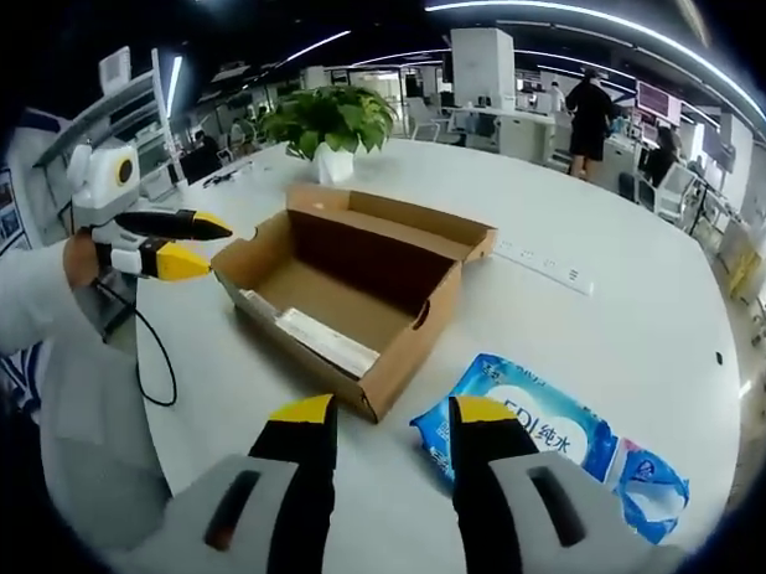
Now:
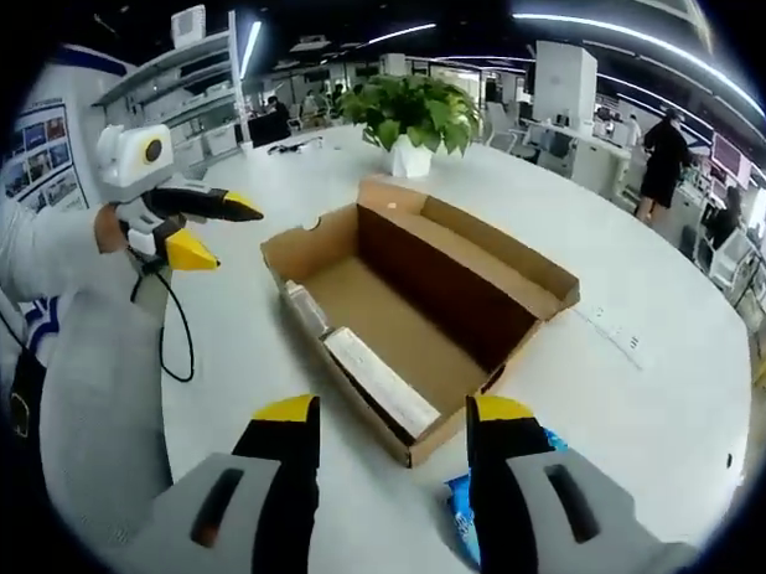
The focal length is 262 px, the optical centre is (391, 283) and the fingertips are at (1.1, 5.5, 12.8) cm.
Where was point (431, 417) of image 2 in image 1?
[374, 359]
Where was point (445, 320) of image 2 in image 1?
[381, 289]
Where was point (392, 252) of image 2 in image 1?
[325, 244]
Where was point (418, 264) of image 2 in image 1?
[348, 247]
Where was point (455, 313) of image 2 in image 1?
[387, 279]
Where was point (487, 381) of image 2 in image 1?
[417, 319]
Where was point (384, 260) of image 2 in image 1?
[321, 255]
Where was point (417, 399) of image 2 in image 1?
[361, 350]
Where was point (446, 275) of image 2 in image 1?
[375, 251]
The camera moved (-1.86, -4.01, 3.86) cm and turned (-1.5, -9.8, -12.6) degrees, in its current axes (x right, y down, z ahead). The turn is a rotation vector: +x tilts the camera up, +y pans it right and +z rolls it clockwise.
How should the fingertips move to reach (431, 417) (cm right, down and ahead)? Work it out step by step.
Same point in image 1: (374, 359)
Lens distortion: too large to triangulate
Estimated depth ≈ 16.8 cm
Right of the camera ≈ 2.9 cm
Down from the camera ≈ 9.5 cm
From the fingertips = (right, down, depth) - fingertips = (2.9, 9.5, 16.8) - (1.1, 5.5, 12.8) = (1.8, 4.0, 4.0) cm
Is that point where the fingertips would close? no
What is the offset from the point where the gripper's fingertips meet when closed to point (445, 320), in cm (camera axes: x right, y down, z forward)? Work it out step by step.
Same point in image 1: (381, 289)
Lens distortion: small
Without the rotation = (381, 289) rotated by (1.5, 9.8, 12.6) degrees = (425, 285)
Shift in y = 285 - 320 = -35 px
Pixels from centre = 285 - 283 = 2 px
Depth = (focal length * move down - pixels from centre * move ahead) / shift = (262 * (-4.01) - 2 * 3.86) / (-35) = (-1050.62 - 7.72) / (-35) = -1058.34 / (-35) = 30.2 cm
Right of the camera ≈ 6.4 cm
Down from the camera ≈ 4.4 cm
From the fingertips = (right, down, depth) - fingertips = (6.4, 4.4, 30.2) - (1.1, 5.5, 12.8) = (5.3, -1.1, 17.4) cm
Is that point where the fingertips would close? no
